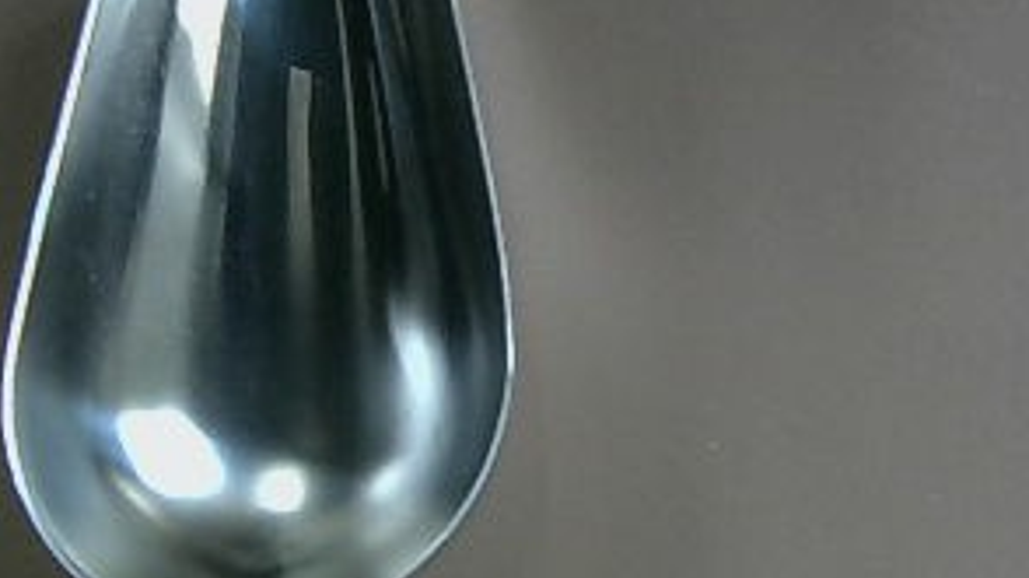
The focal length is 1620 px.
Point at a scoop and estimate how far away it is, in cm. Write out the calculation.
Pixel: (260, 348)
Edges: (8, 448), (447, 536)
Size in the image = √((447 − 8)² + (536 − 448)²) = 448 px
True size ≈ 8.3 cm
Depth = focal length × true size ÷ size in the image = 1620 × 8.3 ÷ 448 = 30.0 cm
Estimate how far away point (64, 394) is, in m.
0.308
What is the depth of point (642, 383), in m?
0.333
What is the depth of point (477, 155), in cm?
31.6
